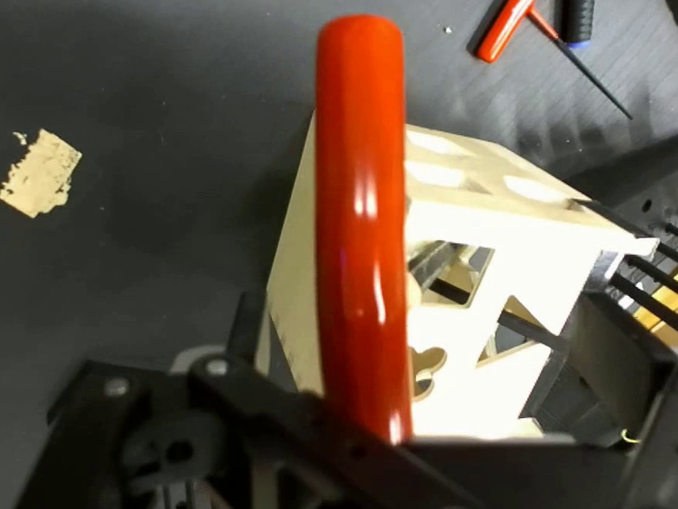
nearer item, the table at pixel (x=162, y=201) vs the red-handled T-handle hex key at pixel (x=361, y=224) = the red-handled T-handle hex key
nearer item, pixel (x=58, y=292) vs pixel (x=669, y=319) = pixel (x=58, y=292)
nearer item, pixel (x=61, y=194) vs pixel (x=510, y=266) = pixel (x=510, y=266)
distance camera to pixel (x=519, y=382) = 12.7 inches
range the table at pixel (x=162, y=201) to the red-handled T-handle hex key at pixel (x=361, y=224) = 10.2 inches
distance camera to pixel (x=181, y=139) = 12.7 inches
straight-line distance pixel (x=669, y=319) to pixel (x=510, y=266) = 8.3 inches
